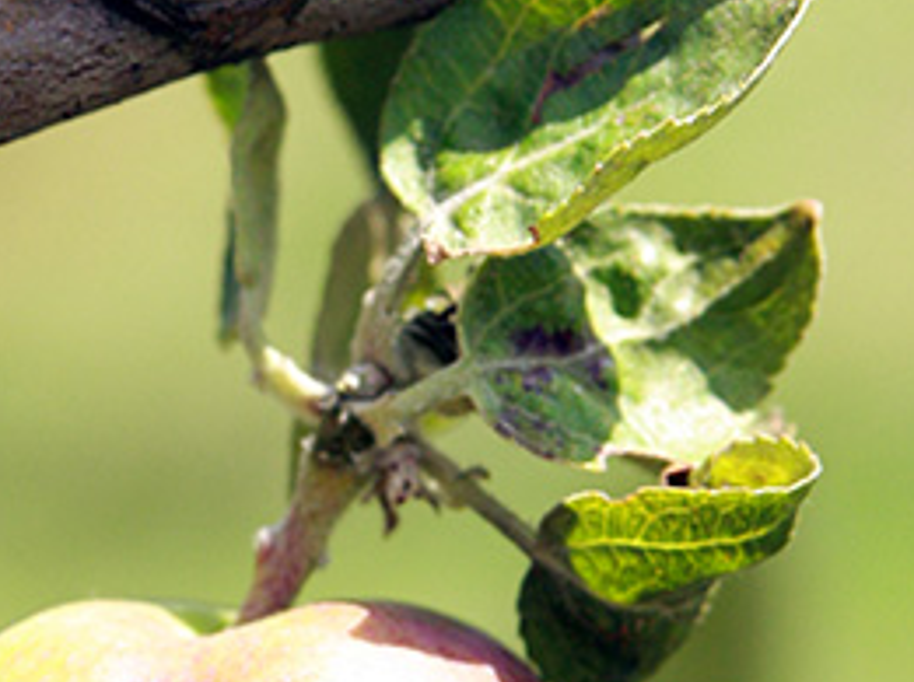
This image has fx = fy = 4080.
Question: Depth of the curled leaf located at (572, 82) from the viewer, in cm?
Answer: 32.9 centimetres.

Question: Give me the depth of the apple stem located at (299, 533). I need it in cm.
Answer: 34.0 centimetres.

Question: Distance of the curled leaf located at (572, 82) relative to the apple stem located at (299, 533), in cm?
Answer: 4.5 centimetres.

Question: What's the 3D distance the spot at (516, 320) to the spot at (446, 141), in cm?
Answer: 1.6 centimetres.

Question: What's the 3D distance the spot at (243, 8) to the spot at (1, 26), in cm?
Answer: 2.0 centimetres.

